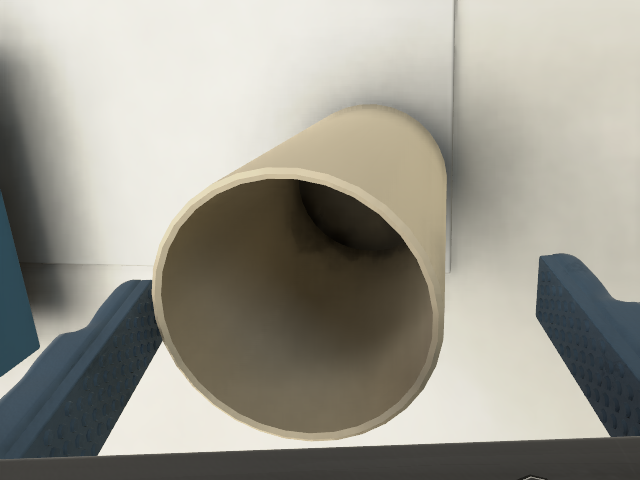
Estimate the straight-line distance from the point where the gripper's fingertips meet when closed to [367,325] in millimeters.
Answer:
34

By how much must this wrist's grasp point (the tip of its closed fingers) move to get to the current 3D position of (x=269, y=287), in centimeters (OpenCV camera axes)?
(-2.5, 0.0, 3.8)

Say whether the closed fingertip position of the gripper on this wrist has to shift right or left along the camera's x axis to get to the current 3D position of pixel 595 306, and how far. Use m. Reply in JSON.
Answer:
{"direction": "right", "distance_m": 0.056}

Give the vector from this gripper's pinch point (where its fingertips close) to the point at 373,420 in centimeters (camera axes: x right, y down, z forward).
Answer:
(0.6, 2.8, -2.7)

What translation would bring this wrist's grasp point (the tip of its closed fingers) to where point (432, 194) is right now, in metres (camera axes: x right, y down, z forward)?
(0.027, -0.031, 0.003)

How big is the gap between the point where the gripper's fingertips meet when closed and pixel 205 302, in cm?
4.0

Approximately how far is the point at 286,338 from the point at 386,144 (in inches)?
2.79

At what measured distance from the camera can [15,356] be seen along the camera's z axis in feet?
0.941

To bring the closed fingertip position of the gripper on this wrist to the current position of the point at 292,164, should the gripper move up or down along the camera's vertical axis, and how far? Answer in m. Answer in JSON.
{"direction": "up", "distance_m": 0.034}

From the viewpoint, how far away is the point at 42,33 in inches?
10.70

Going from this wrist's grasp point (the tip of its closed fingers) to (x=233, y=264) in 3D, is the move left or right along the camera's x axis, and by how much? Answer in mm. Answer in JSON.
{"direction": "left", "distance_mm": 36}

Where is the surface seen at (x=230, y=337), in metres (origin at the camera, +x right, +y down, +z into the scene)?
(-0.027, 0.029, 0.166)

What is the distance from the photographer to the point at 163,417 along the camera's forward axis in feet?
1.115

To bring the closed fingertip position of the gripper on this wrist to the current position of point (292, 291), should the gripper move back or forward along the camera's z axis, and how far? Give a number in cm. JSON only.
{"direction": "forward", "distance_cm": 4.7}

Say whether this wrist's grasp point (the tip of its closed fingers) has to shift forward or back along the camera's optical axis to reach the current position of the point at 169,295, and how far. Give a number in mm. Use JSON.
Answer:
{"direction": "back", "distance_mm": 21}

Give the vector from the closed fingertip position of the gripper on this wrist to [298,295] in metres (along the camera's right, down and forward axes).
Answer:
(-0.015, 0.004, 0.047)

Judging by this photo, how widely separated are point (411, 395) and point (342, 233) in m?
0.144

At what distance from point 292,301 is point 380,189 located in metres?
0.089

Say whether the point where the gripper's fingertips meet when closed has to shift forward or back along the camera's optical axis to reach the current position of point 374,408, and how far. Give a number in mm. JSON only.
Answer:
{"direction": "back", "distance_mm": 22}

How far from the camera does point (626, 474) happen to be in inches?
2.60
